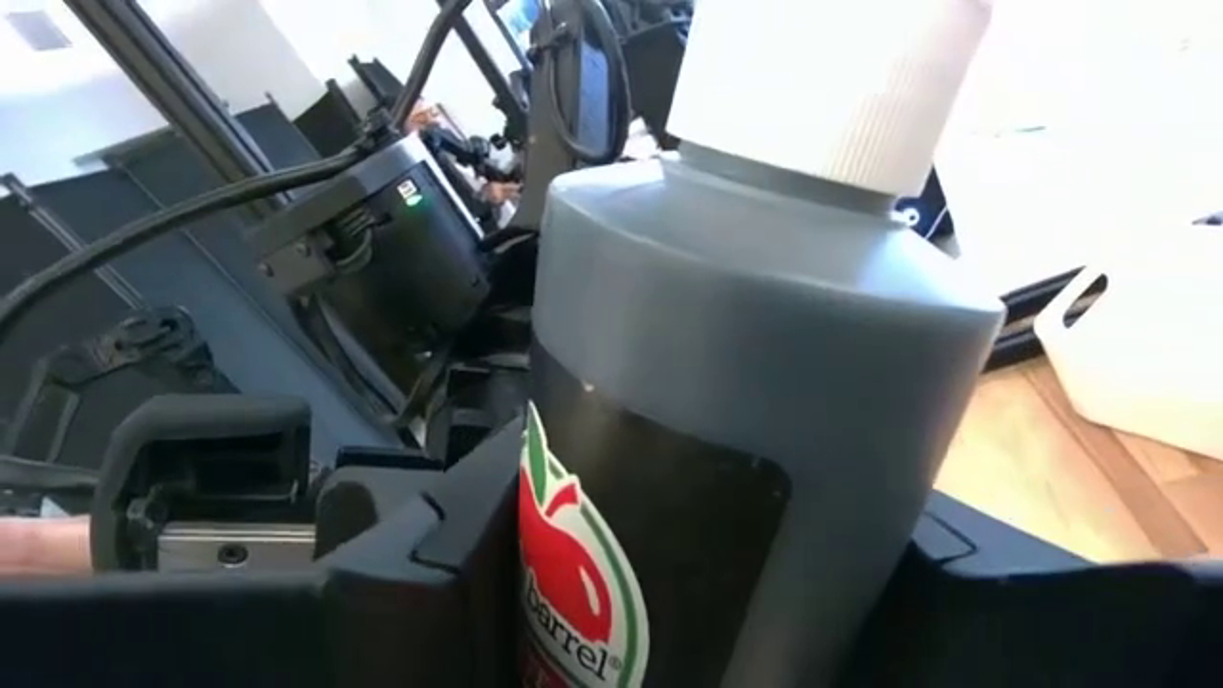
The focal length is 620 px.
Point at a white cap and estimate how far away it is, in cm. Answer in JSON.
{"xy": [822, 86], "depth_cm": 5.6}
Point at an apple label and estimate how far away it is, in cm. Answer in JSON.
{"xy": [576, 576], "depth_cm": 6.7}
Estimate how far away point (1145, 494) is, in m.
0.390
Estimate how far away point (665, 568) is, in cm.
6.2
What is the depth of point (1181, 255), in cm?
44.4
